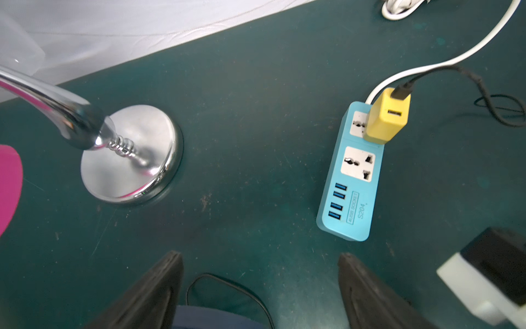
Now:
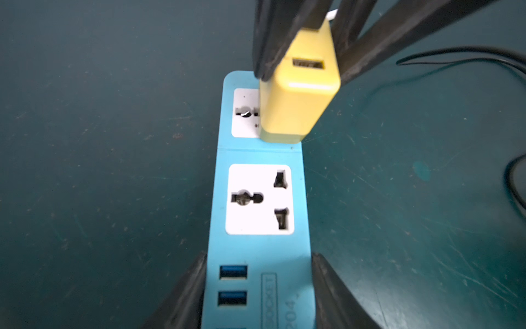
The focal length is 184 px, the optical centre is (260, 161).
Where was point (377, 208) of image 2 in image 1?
[449, 195]
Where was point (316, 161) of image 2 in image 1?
[416, 161]
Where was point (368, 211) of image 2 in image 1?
[442, 194]
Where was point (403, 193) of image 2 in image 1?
[469, 193]
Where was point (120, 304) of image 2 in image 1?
[310, 193]
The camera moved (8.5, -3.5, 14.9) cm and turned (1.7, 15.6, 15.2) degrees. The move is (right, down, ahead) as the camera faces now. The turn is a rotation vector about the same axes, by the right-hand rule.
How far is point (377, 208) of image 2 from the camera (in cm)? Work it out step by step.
Match in image 1: (449, 195)
Lens distortion: small
Corrected for the turn = (449, 195) rotated by (-1.7, -15.6, -15.2) degrees = (370, 158)
Shift in y = 158 - 208 = -50 px
Pixels from centre = 158 - 161 = -3 px
Depth = (focal length * move down - pixels from centre * move ahead) / shift = (184 * (-3.5) - (-3) * 14.9) / (-50) = (-644 - (-44.7)) / (-50) = -599.3 / (-50) = 12.0 cm
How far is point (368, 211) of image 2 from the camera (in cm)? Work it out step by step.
Match in image 1: (442, 194)
Lens distortion: small
Corrected for the turn = (442, 194) rotated by (-1.7, -15.6, -15.2) degrees = (365, 159)
Shift in y = 159 - 211 = -52 px
Pixels from centre = 159 - 161 = -2 px
Depth = (focal length * move down - pixels from centre * move ahead) / shift = (184 * (-3.5) - (-2) * 14.9) / (-52) = (-644 - (-29.8)) / (-52) = -614.2 / (-52) = 11.8 cm
